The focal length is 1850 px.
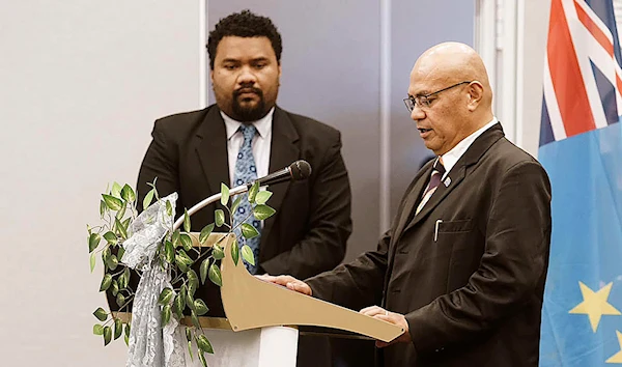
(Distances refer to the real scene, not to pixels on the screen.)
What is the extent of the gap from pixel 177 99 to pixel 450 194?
11.1 feet

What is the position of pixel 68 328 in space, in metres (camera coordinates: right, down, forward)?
(-1.07, 0.64, 8.14)

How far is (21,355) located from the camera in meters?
8.05

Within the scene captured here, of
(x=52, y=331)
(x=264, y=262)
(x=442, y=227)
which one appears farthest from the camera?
(x=52, y=331)

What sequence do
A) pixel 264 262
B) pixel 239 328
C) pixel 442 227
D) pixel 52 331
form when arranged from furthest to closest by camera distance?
pixel 52 331 > pixel 264 262 > pixel 442 227 > pixel 239 328

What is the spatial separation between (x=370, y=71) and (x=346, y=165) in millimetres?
489

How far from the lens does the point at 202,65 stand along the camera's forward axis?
27.9 feet

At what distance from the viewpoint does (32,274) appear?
26.6 feet

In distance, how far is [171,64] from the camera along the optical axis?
27.7 feet

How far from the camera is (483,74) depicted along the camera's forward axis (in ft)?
17.9

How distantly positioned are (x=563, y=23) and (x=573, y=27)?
7cm

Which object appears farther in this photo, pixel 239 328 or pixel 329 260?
pixel 329 260

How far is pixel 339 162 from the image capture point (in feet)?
23.9

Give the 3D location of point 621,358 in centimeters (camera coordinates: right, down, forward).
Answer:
(115, 65, 686)

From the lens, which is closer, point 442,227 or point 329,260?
point 442,227

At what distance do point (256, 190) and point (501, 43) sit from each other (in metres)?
5.33

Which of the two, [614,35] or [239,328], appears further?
[614,35]

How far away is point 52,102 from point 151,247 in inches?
173

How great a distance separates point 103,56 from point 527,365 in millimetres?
3847

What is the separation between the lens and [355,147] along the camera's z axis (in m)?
8.92

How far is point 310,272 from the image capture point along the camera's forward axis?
679 cm

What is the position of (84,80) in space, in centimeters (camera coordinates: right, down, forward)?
(-102, -46, 829)

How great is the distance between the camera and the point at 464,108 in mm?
5388
